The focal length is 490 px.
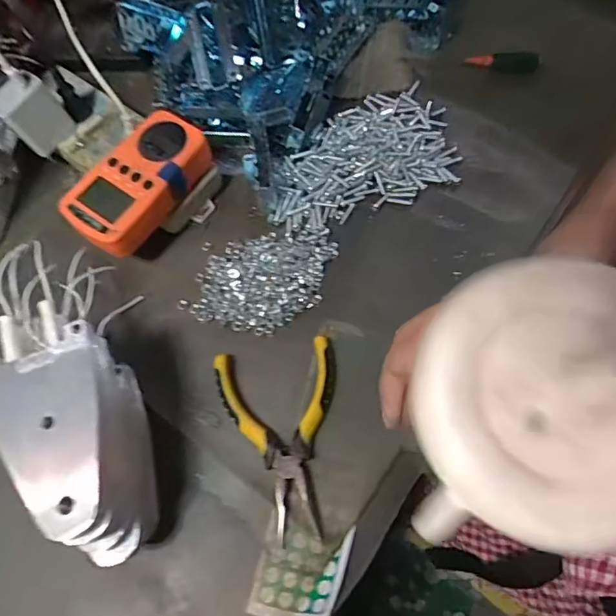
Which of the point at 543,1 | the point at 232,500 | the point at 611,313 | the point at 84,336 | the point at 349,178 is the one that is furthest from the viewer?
the point at 543,1

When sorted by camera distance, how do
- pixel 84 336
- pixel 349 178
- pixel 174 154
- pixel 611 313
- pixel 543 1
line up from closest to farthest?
pixel 611 313 < pixel 84 336 < pixel 174 154 < pixel 349 178 < pixel 543 1

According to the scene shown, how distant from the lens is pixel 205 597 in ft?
1.144

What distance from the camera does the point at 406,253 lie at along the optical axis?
435 millimetres

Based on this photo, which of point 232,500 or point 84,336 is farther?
point 232,500

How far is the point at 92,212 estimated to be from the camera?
15.68 inches

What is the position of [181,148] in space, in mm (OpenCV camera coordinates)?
(-106, -133, 414)

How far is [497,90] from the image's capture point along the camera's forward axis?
0.510m

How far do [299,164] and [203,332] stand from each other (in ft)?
0.609

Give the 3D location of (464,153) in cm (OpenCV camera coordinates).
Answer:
(15.0, -14.9, 47.5)

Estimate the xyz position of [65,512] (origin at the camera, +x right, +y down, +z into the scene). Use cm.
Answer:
(-13.9, 11.7, 28.4)

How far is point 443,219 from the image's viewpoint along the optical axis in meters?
0.455

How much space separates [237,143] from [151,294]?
17.7 centimetres

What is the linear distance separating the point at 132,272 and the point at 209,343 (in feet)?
0.327

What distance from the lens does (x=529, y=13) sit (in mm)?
572

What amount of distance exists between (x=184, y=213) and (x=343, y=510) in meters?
0.287

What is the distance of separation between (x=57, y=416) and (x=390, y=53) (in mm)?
447

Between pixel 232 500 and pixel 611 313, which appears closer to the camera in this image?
pixel 611 313

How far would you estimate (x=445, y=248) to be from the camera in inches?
17.27

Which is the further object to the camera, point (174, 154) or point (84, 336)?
point (174, 154)

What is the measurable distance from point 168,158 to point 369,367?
240 mm

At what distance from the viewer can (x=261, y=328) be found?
0.421 metres

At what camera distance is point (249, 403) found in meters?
0.399
